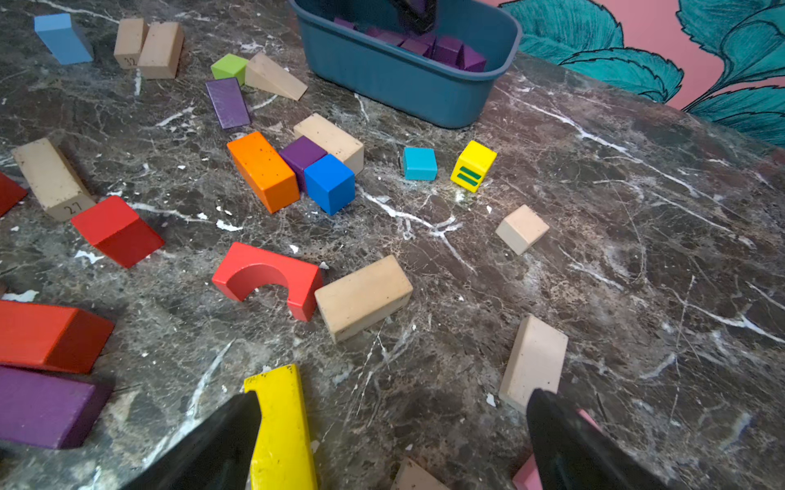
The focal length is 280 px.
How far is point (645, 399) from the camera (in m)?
0.20
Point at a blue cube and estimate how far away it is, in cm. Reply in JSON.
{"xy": [328, 176], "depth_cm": 22.5}
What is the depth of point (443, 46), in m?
0.34
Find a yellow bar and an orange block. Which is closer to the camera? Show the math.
Yellow bar: pixel (282, 463), depth ≈ 14.5 cm
Orange block: pixel (263, 167), depth ≈ 22.2 cm
Compare the depths: 14.5 < 22.2
Closer: yellow bar
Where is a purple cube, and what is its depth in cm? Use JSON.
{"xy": [303, 152], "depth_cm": 23.5}
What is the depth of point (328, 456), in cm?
16.0
